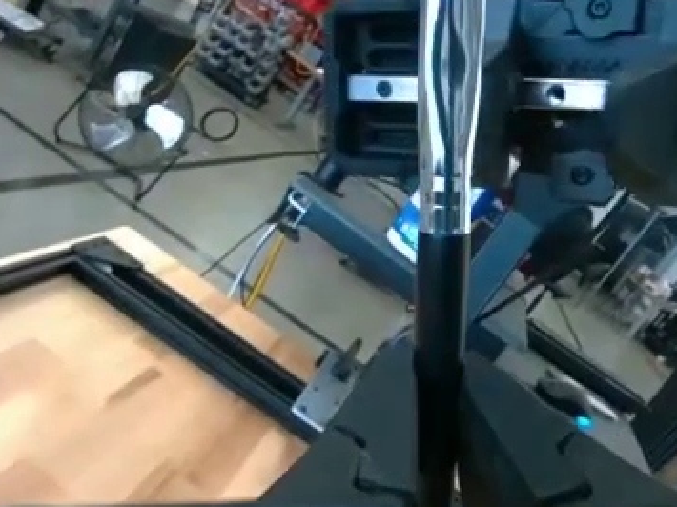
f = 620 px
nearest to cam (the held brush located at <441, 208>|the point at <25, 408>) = the held brush located at <441, 208>
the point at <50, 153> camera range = 300.1cm
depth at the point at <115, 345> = 61.6cm
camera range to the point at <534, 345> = 122.7cm
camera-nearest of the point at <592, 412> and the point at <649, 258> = the point at <592, 412>
